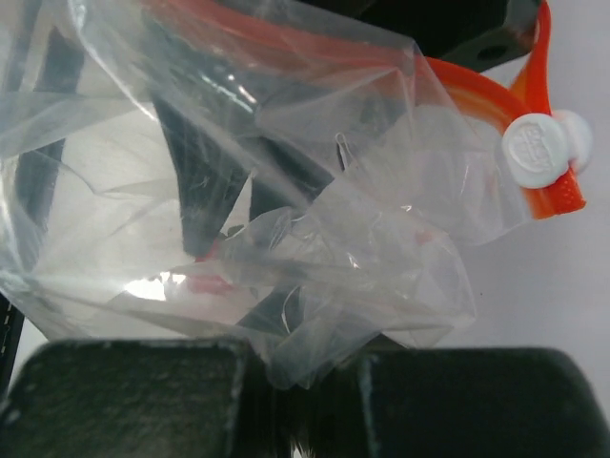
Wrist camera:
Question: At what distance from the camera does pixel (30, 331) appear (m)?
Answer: 0.220 m

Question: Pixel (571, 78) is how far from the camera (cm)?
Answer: 29.2 cm

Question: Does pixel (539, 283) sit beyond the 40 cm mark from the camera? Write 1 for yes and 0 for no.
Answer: 0

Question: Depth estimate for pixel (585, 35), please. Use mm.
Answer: 298 mm

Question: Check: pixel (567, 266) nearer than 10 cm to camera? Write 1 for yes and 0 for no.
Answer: 0

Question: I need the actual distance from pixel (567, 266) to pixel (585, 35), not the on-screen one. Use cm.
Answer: 18.8 cm

